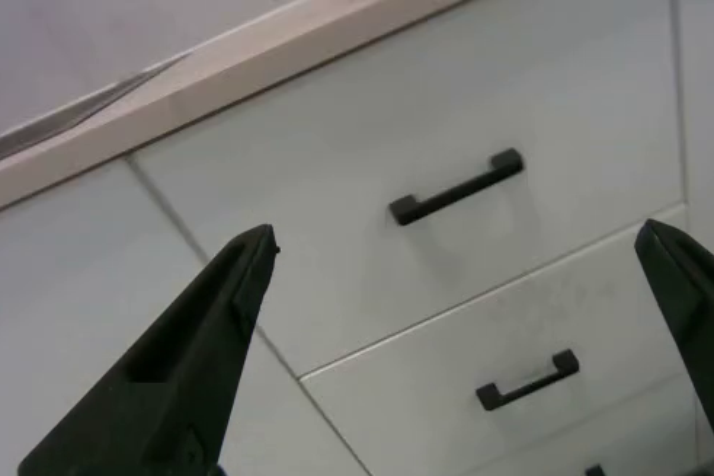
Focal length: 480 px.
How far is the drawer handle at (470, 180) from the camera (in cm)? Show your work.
True span ~ 9.3 cm
Endpoints: (392, 216), (520, 158)
Span in the image = sqrt((520 - 392)**2 + (216 - 158)**2) = 141 px
Distance from the camera = focal length * true span / span in the image = 480 * 9.3 / 141 = 31.7 cm
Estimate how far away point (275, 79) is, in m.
0.255
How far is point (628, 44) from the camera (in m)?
0.304
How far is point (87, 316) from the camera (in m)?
0.309
